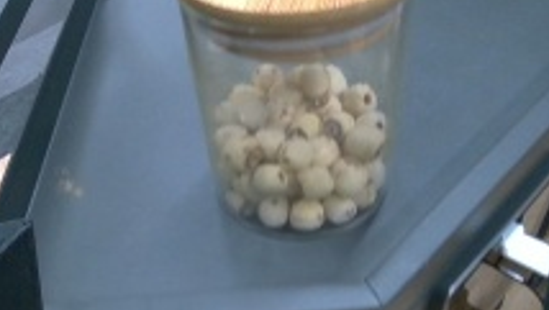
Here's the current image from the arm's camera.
Between point (516, 16) and point (432, 149), the one closer to the camera is point (432, 149).
The 3D distance between point (447, 60) and point (339, 224) comes to 11.0 centimetres.
Depth-wise, of point (447, 60) and point (511, 175), the nearer is point (511, 175).
Measured from the camera, the farther of point (470, 93) and point (339, 224) is point (470, 93).
Point (168, 213) sits 20.9 centimetres from the camera.
